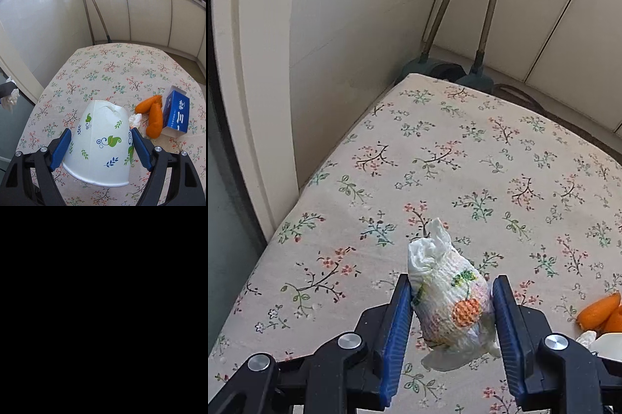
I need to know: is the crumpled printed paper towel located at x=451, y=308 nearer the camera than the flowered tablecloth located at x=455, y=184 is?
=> Yep.
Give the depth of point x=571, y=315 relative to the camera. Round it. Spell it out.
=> Thirty-one centimetres.
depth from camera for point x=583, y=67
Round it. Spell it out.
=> Eighty-four centimetres.
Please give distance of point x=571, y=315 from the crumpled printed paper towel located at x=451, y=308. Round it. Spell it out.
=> Twenty-nine centimetres.
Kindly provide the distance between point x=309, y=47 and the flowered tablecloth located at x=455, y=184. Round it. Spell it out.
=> Thirty-two centimetres.
